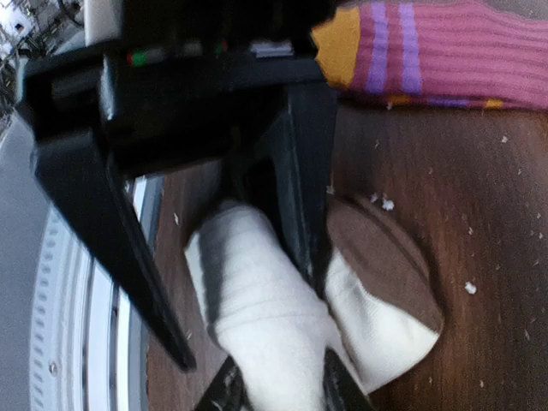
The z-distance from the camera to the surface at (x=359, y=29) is 14.9 cm.
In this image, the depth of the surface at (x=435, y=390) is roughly 8.5 cm.
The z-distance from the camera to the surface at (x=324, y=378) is 7.0 cm.
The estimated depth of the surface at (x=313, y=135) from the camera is 8.9 cm.
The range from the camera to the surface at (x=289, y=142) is 8.6 cm.
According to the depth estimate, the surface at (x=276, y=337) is 7.3 cm from the camera.
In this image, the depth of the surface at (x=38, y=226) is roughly 20.3 cm.
